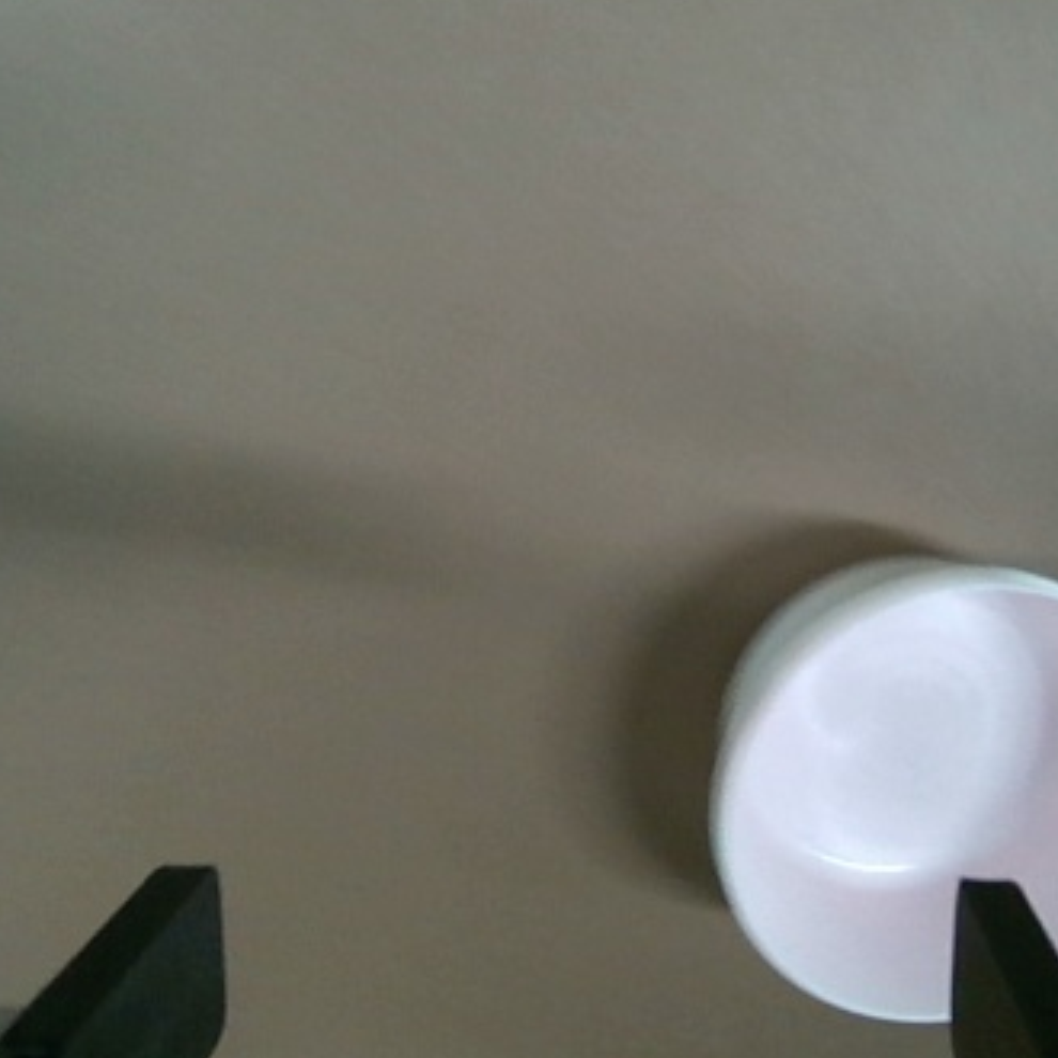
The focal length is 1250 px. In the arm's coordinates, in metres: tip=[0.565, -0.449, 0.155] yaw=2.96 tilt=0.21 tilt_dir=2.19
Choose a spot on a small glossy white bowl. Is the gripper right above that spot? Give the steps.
Small glossy white bowl: at (803, 629)
Going straight down, the gripper lands at: (529, 582)
Error right in the image ≈ 0.065 m
Error up in the image ≈ -0.008 m
Image right, in the arm's axes = (cos(yaw), sin(yaw)) = (cos(2.96), sin(2.96)) = (-0.984, 0.181)
Image up, in the arm's axes = (-sin(yaw), cos(yaw)) = (-0.181, -0.984)
Move = error right × image right + error up × image up = 0.065 × (-0.984, 0.181) + (-0.008) × (-0.181, -0.984) = (-0.063, 0.020) m
Goal = tip + move = (0.565, -0.449) + (-0.063, 0.020) = (0.502, -0.429) m
Distance to move = √((-0.063)² + 0.020²) = 0.066 m
Lined up (within 0.02 m)? 0.066 ≥ 0.02, so no
